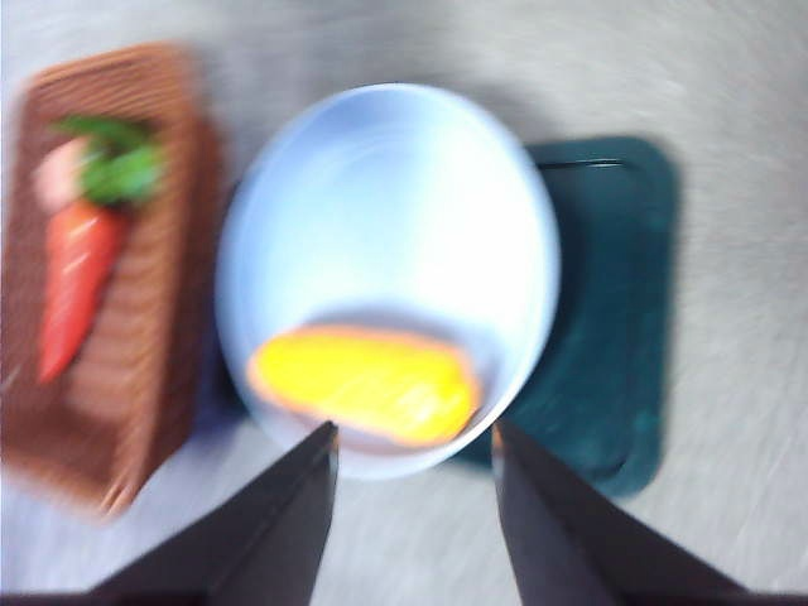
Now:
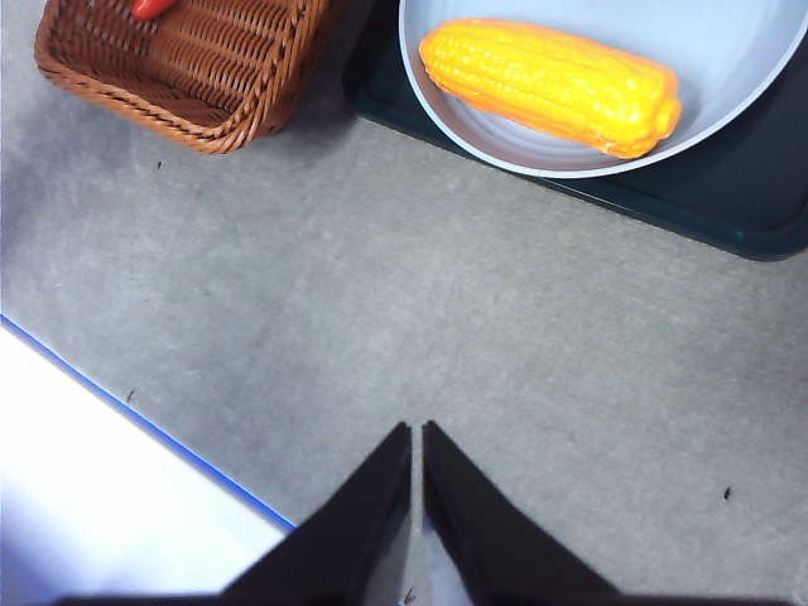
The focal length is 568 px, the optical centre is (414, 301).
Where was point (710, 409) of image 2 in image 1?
out of view
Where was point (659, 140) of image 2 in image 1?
[473, 413]
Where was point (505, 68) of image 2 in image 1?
[319, 383]
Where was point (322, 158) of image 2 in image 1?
[223, 463]
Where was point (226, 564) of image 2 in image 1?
out of view
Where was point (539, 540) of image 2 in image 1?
on the gripper
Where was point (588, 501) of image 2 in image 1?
out of view
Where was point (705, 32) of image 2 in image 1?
[492, 278]
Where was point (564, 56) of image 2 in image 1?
[359, 365]
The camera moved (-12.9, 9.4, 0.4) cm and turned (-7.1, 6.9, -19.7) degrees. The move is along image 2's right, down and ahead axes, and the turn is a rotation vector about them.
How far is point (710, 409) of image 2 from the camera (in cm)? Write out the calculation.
Match in image 1: out of view, so can't triangulate
Depth by eye ≈ 26.1 cm
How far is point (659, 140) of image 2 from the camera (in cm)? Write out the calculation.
Match in image 1: (473, 413)
Lens distortion: small
Without the rotation = (473, 413) rotated by (7.1, -6.9, 19.7) degrees = (377, 344)
Shift in x = 377 − 659 = -282 px
Pixels from centre = 377 − 414 = -37 px
Depth = (focal length × move right − pixels from centre × move ahead) / shift = (568 × (-12.9) − (-37) × 0.4) / (-282) = (-7327.2 − (-14.8)) / (-282) = -7312.4 / (-282) = 25.9 cm
